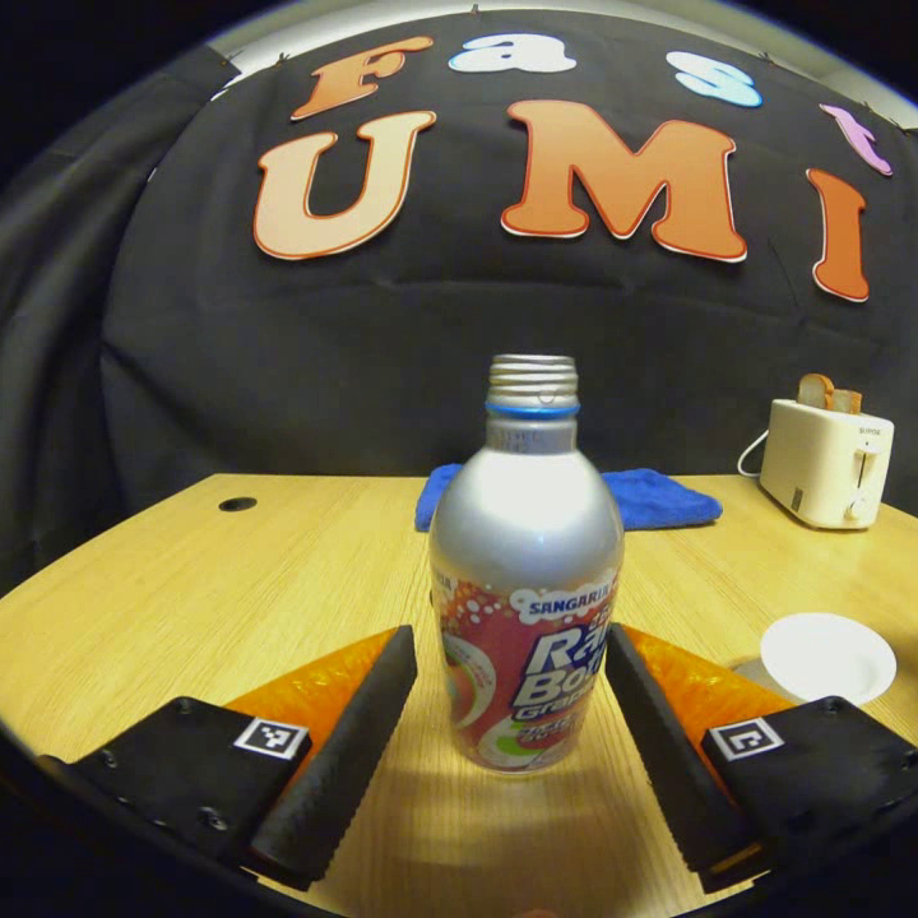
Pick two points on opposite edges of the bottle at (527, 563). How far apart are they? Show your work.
Real span ≈ 5.5 cm
Endpoints: (431, 563), (620, 563)
Apparent span = 620 - 431 = 189 px
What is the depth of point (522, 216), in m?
0.466
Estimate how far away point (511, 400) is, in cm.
11.0
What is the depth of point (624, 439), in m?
0.605
